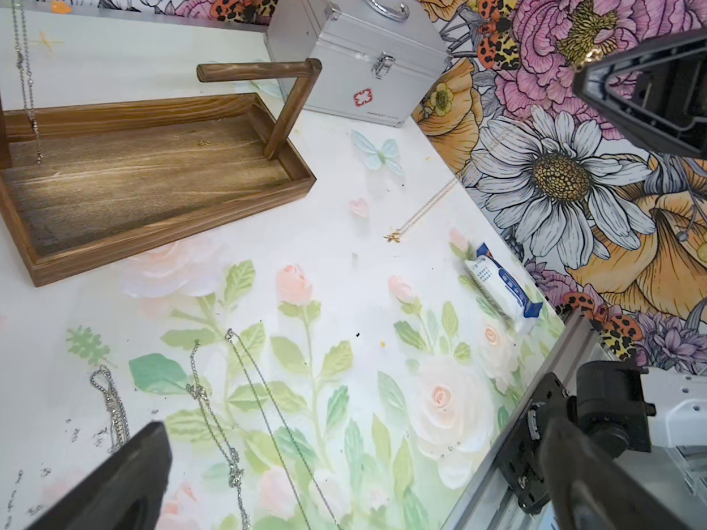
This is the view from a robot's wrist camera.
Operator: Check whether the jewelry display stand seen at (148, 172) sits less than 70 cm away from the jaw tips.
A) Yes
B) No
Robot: A) Yes
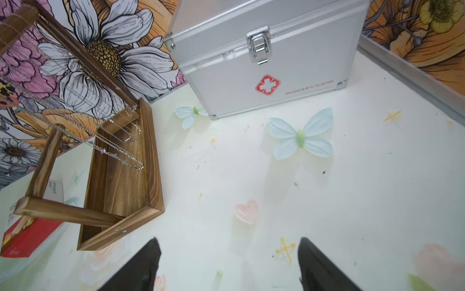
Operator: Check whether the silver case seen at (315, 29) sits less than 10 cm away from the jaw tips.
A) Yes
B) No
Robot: B) No
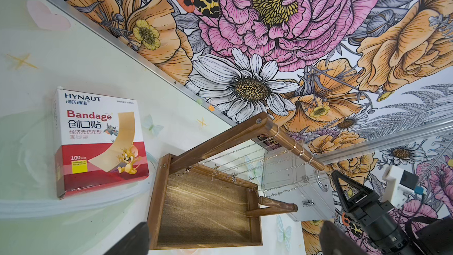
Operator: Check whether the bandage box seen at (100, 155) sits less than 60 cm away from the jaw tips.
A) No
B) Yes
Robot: B) Yes
